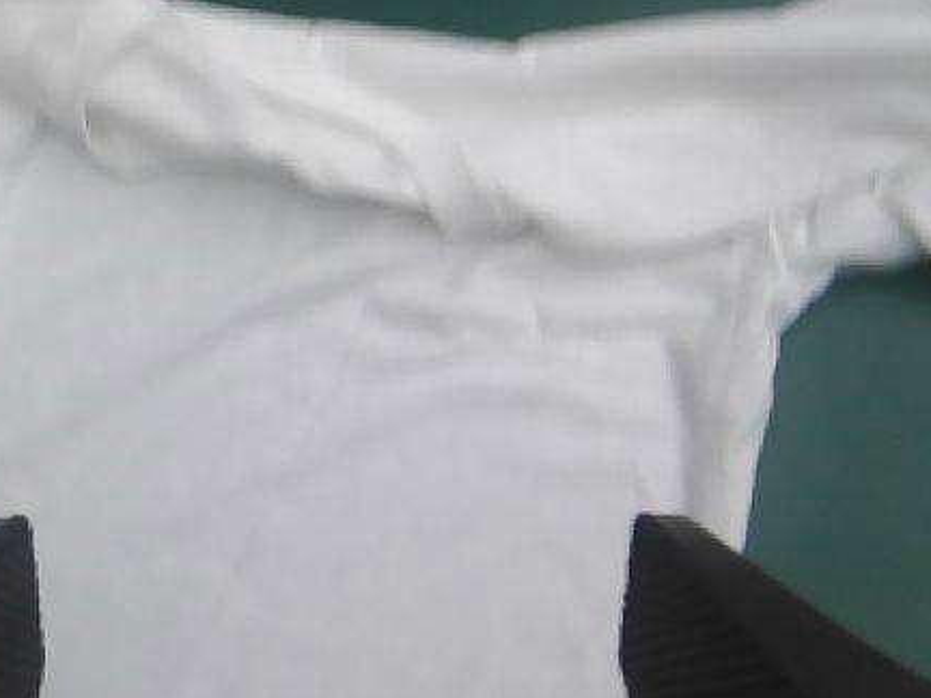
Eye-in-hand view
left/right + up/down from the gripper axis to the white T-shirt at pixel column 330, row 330 right by 0.5 cm, then down by 8.5 cm
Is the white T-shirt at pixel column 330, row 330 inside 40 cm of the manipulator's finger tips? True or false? true
